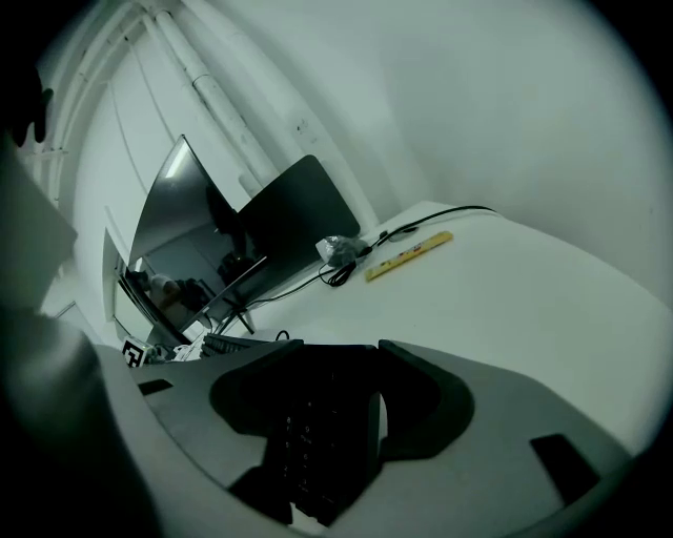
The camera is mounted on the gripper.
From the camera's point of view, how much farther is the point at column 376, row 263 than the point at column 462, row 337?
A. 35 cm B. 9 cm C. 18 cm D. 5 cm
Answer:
C.
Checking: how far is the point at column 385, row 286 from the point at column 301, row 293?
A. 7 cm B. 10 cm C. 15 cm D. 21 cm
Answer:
D.
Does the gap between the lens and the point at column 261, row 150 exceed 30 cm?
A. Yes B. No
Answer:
A.
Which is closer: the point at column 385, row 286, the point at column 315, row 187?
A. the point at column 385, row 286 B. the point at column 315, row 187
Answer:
A.
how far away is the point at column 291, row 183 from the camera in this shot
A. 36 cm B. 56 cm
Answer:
A.
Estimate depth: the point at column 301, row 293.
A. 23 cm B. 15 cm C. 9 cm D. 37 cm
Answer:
D.
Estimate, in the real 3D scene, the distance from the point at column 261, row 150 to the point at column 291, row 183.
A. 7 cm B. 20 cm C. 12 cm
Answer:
B.
